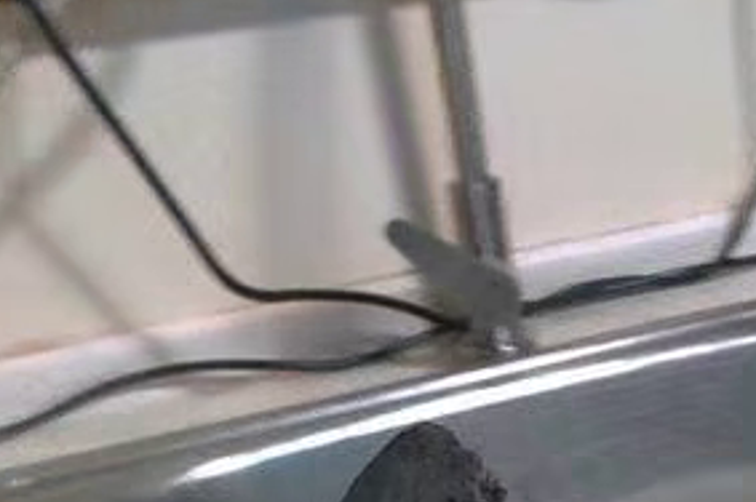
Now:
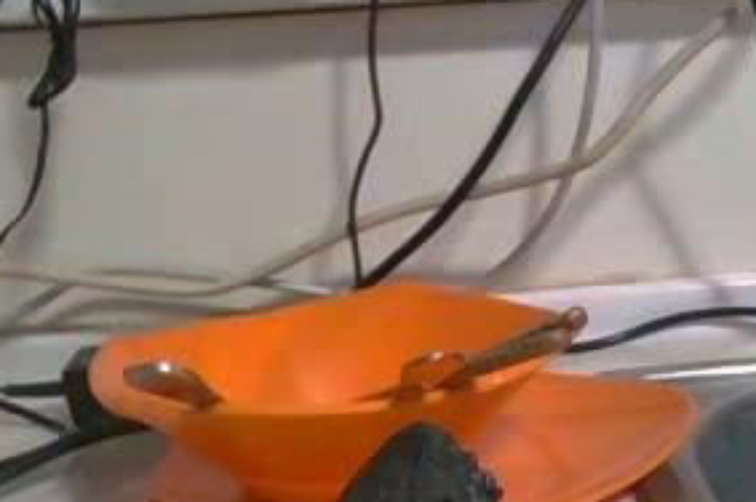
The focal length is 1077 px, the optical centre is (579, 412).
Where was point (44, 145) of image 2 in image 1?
out of view
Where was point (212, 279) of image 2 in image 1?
out of view
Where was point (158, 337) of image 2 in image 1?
out of view
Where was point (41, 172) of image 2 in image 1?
out of view
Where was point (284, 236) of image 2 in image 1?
out of view
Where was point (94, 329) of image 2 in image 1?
out of view
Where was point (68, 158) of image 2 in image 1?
out of view
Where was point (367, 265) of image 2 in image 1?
out of view
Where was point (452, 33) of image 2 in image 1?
out of view
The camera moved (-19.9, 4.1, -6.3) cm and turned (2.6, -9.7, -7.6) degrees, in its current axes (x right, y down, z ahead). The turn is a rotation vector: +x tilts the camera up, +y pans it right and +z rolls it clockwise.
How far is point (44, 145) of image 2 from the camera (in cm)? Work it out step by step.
In image 1: out of view, so can't triangulate
Estimated depth: about 57.2 cm
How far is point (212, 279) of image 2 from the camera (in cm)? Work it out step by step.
In image 1: out of view, so can't triangulate
Estimated depth: about 59.2 cm
